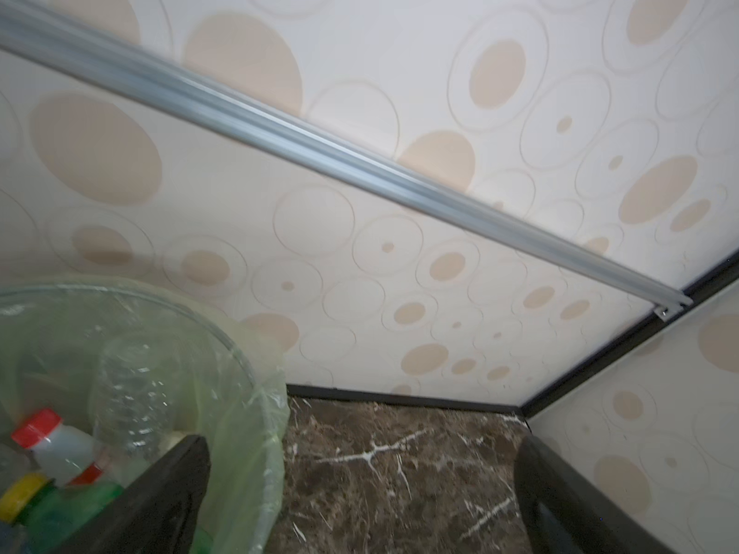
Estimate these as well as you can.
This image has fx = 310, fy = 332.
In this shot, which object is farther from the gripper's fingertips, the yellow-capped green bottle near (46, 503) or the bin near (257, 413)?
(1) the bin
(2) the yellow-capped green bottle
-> (2) the yellow-capped green bottle
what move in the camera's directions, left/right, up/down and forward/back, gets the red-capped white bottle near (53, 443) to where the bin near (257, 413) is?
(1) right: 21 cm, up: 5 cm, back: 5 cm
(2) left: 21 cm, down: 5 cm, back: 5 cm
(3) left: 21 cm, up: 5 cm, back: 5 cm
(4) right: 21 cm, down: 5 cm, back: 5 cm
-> (1) right: 21 cm, up: 5 cm, back: 5 cm
